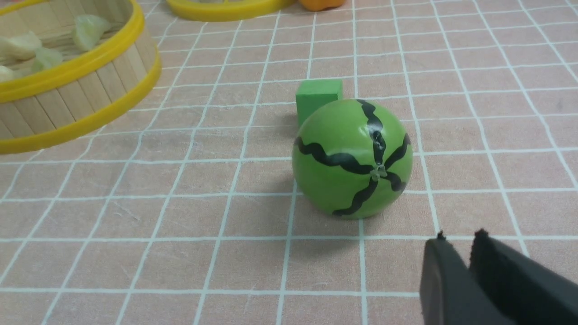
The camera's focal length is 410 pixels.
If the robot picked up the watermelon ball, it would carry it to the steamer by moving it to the left in the frame.
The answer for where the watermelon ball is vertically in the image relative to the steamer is down.
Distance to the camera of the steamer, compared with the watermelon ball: farther.
